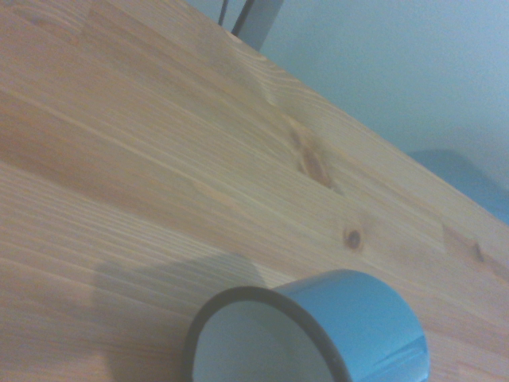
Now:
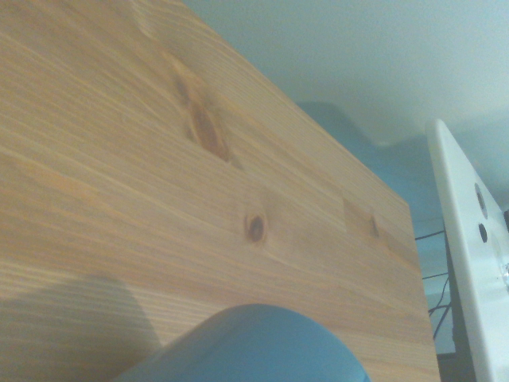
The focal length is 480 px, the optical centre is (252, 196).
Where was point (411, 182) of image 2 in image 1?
out of view
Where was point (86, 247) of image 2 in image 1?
[231, 235]
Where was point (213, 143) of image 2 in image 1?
[318, 175]
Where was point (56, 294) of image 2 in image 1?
[214, 260]
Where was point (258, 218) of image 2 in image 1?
[355, 231]
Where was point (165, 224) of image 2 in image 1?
[281, 228]
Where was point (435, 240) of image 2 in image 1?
out of view
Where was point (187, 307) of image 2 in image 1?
hidden
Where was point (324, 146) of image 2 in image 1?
[422, 180]
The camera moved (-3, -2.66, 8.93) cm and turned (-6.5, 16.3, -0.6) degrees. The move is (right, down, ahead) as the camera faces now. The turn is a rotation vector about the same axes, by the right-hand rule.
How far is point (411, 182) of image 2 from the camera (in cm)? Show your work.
Match in image 1: out of view, so can't triangulate
Depth ≈ 107.0 cm
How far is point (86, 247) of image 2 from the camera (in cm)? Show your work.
Match in image 1: (231, 235)
Lens distortion: small
Corrected for the turn = (231, 235) rotated by (6.5, -16.3, 0.6) degrees = (89, 180)
Shift in y = 180 - 247 = -67 px
Pixels from centre = 180 - 196 = -16 px
Depth = (focal length × move down - pixels from centre × move ahead) / shift = (480 × (-2.66) - (-16) × 8.93) / (-67) = (-1276.8 - (-142.88)) / (-67) = -1133.92 / (-67) = 16.9 cm
